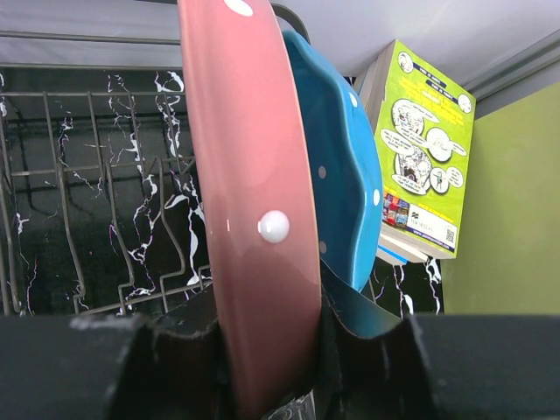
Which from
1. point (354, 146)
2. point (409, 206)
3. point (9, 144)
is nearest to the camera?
point (354, 146)

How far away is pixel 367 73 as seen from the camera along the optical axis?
38.8 cm

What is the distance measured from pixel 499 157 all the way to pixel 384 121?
139 mm

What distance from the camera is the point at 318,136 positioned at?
16.2cm

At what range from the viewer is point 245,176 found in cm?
7.4

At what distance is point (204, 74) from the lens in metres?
0.073

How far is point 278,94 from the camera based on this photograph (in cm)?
7.9

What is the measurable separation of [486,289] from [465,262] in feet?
0.123

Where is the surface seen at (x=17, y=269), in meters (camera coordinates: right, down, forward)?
(-0.200, 0.042, 0.255)

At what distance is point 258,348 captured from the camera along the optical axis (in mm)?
76

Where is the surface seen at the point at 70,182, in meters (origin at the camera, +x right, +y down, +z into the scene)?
(-0.175, -0.026, 0.279)

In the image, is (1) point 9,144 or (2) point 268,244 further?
(1) point 9,144

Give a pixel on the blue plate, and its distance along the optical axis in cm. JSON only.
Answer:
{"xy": [337, 175], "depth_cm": 15.8}

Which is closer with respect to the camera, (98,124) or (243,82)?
(243,82)

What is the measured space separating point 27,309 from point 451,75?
54.6cm

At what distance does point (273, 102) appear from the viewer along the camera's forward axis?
0.078 m

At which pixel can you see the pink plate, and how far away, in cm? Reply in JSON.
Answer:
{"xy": [249, 200], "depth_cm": 7.4}

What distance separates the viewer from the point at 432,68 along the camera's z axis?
0.377m
